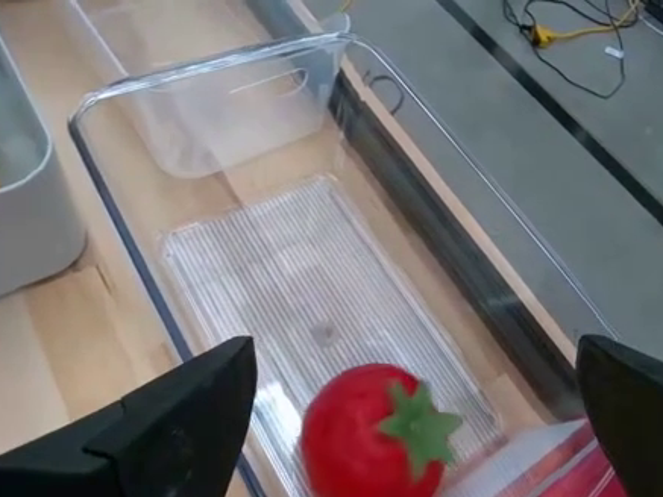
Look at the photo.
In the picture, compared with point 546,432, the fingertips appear higher.
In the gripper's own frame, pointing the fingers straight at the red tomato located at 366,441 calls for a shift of 0.012 metres left and 0.078 metres down.
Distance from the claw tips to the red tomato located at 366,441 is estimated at 0.104 metres.
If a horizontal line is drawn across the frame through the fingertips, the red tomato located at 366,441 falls below it.
